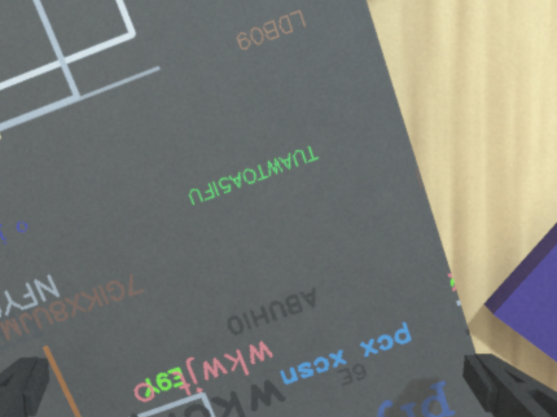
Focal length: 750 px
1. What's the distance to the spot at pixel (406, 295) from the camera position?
The spot at pixel (406, 295) sits about 6.7 inches away.
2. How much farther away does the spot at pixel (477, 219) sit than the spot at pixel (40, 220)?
Estimated 1.3 inches.
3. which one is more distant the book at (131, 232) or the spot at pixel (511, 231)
The spot at pixel (511, 231) sits farther back.
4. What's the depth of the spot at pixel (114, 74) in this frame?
About 5.9 inches.
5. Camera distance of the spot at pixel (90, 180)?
The depth is 6.1 inches.
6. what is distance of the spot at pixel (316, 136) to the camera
Depth: 6.3 inches.
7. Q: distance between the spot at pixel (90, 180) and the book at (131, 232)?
They're about 0.6 inches apart.
